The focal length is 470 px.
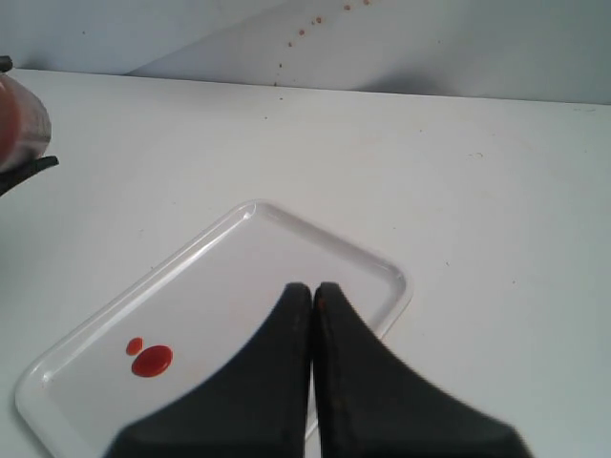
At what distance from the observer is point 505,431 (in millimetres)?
56

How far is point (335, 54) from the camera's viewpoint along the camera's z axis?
0.644 m

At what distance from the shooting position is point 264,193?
50.5 centimetres

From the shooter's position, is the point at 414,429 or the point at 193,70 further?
the point at 193,70

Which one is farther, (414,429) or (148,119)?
(148,119)

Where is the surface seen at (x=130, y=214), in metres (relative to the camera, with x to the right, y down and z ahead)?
(-0.182, 0.006, 0.493)

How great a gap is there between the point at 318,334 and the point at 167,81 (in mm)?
702

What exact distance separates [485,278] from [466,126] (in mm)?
245

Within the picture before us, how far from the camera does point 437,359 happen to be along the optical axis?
0.345 m

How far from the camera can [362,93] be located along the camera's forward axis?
2.170 ft

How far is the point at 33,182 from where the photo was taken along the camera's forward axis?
1.789ft

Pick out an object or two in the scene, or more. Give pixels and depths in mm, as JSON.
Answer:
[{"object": "blobs", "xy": [151, 359], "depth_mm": 359}]

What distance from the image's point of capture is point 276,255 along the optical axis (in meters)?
0.432

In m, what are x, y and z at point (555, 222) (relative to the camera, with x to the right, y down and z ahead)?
(0.235, 0.013, 0.444)

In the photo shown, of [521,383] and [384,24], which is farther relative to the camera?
[384,24]

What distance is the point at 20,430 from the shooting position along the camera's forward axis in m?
0.325

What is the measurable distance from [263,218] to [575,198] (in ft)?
1.010

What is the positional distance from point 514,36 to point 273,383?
2.008 feet
